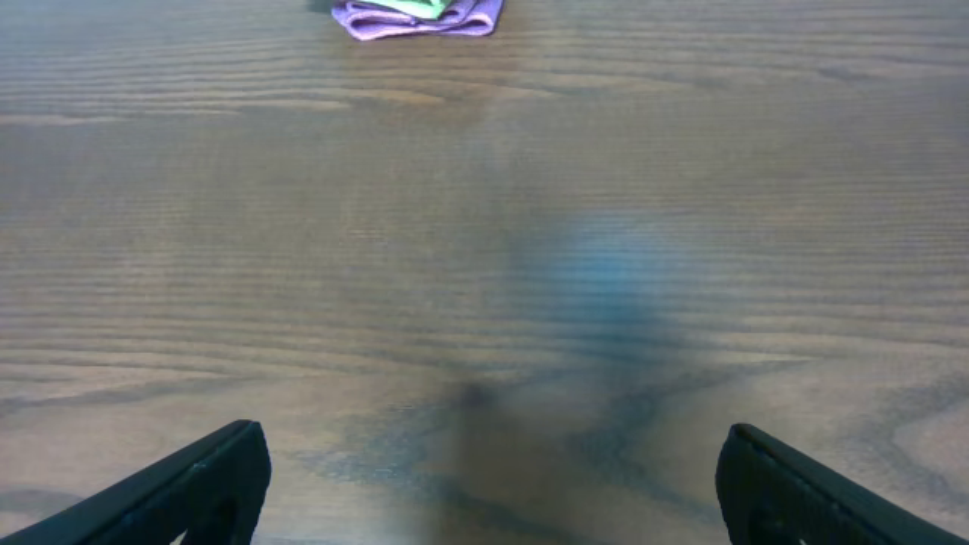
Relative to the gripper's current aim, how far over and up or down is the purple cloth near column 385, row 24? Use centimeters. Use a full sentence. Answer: You point straight at the purple cloth near column 385, row 24 after moving 7.2 cm to the left and 7.8 cm up.
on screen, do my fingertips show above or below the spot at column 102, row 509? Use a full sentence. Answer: In the photo, the fingertips are above the spot at column 102, row 509.
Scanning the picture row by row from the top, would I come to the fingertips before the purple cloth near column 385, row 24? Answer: No.
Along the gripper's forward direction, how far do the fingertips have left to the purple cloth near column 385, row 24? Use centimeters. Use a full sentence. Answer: Counting only the direction the gripper points, the purple cloth near column 385, row 24 is ahead of the jaw tips by 31.2 cm.
